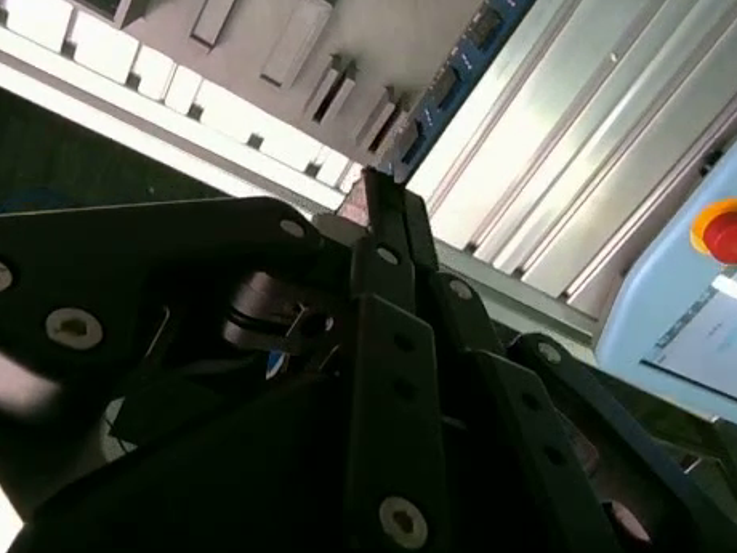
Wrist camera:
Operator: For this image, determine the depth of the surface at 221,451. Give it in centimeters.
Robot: 7.2cm
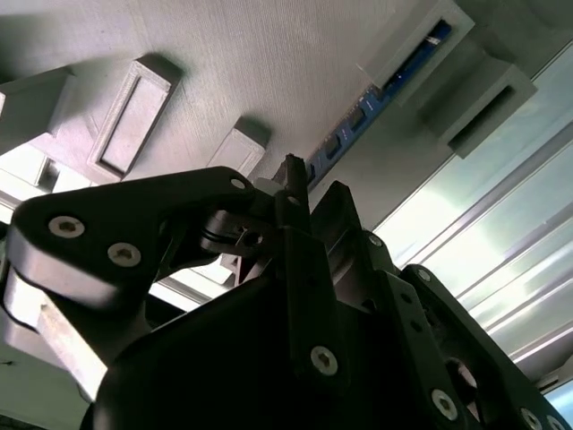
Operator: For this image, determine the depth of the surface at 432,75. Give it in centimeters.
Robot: 15.0cm
